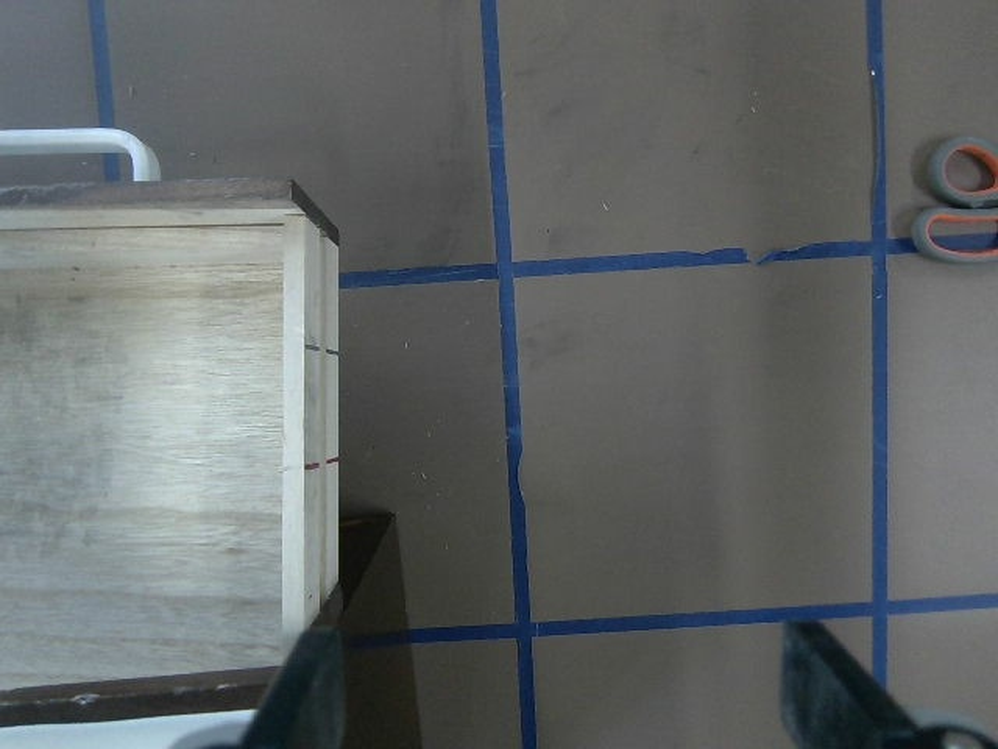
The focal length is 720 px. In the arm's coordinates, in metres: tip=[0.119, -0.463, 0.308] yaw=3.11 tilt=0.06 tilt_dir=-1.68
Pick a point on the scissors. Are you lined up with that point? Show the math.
Scissors: at (975, 202)
Spot straight below the gripper: (522, 447)
Error right in the image ≈ 0.283 m
Error up in the image ≈ 0.148 m
Image right, in the arm's axes = (cos(yaw), sin(yaw)) = (cos(3.11), sin(3.11)) = (-1.000, 0.032)
Image up, in the arm's axes = (-sin(yaw), cos(yaw)) = (-0.032, -1.000)
Move = error right × image right + error up × image up = 0.283 × (-1.000, 0.032) + 0.148 × (-0.032, -1.000) = (-0.288, -0.139) m
Target = tip + move = (0.119, -0.463) + (-0.288, -0.139) = (-0.169, -0.602) m
Distance to move = √((-0.288)² + (-0.139)²) = 0.320 m
Lined up (within 0.02 m)? 0.320 ≥ 0.02, so no
